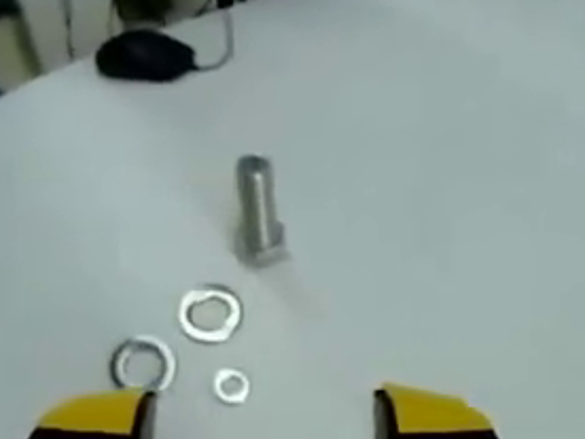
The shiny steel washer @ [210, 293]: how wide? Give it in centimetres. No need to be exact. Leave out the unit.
4
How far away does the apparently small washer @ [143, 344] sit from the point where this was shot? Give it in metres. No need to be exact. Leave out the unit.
0.23
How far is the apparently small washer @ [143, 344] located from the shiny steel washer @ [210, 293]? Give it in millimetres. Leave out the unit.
49
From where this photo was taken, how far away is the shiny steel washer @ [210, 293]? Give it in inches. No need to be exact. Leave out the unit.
10
